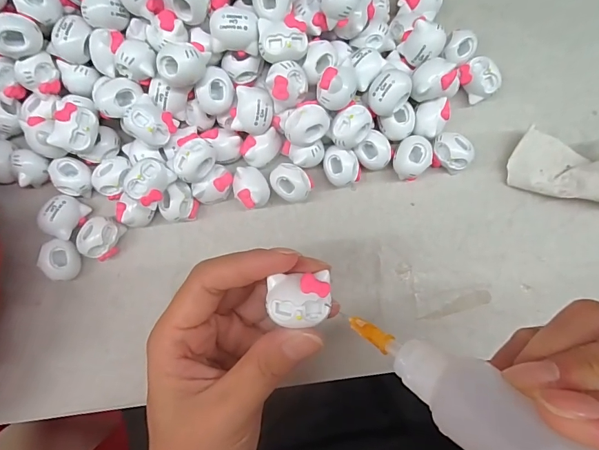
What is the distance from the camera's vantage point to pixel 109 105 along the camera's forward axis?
0.702 ft

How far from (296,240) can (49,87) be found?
16.9 centimetres

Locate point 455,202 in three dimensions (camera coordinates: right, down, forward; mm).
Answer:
(101, -14, 252)

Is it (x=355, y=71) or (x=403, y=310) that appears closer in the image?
(x=355, y=71)

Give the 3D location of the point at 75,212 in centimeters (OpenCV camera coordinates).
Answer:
(-13.4, -0.7, 23.4)

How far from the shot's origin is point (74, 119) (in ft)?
0.690

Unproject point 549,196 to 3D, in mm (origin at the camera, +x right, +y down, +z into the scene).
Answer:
(157, -18, 247)

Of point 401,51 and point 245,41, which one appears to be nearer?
point 245,41

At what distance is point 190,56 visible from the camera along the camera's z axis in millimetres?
197

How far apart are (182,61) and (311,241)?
4.92 inches

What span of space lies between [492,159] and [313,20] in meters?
0.142

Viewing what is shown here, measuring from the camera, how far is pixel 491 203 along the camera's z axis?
0.252 metres

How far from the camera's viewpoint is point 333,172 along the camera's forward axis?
23.6 centimetres

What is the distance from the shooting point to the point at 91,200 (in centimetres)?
24.6

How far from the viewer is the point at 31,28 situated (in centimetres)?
21.1

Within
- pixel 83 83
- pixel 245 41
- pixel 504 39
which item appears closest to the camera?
pixel 245 41

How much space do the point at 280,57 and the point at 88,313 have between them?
18.9cm

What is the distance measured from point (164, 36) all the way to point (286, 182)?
0.101 meters

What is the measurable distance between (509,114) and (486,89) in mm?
28

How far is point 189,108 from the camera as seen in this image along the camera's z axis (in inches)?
9.20

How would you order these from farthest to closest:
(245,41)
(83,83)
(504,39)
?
(504,39) → (83,83) → (245,41)

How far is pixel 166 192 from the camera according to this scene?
8.92 inches
